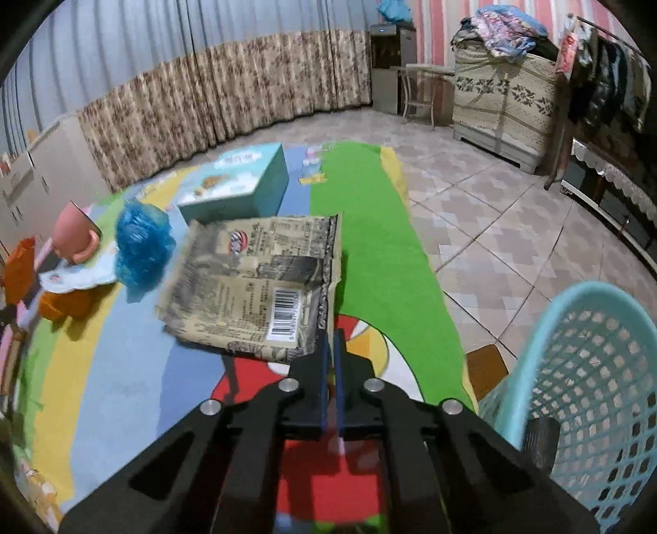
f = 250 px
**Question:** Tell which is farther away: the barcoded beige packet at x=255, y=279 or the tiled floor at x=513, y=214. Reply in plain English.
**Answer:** Of the barcoded beige packet at x=255, y=279 and the tiled floor at x=513, y=214, the one sitting further away is the tiled floor.

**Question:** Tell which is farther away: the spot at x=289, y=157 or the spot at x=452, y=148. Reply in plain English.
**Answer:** Of the spot at x=289, y=157 and the spot at x=452, y=148, the one sitting further away is the spot at x=452, y=148.

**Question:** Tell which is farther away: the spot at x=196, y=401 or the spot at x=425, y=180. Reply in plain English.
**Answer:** Of the spot at x=196, y=401 and the spot at x=425, y=180, the one sitting further away is the spot at x=425, y=180.

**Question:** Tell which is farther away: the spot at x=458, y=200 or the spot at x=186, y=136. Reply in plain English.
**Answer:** Of the spot at x=458, y=200 and the spot at x=186, y=136, the one sitting further away is the spot at x=186, y=136.

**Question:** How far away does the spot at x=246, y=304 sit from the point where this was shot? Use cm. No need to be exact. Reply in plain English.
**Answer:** From the look of it, the spot at x=246, y=304 is 14 centimetres from the camera.

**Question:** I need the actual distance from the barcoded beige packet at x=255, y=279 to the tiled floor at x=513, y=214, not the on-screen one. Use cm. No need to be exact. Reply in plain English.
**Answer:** As the crow flies, the barcoded beige packet at x=255, y=279 to the tiled floor at x=513, y=214 is 127 centimetres.

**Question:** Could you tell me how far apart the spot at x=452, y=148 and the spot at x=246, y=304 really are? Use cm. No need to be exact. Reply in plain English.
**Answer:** The distance from the spot at x=452, y=148 to the spot at x=246, y=304 is 186 centimetres.

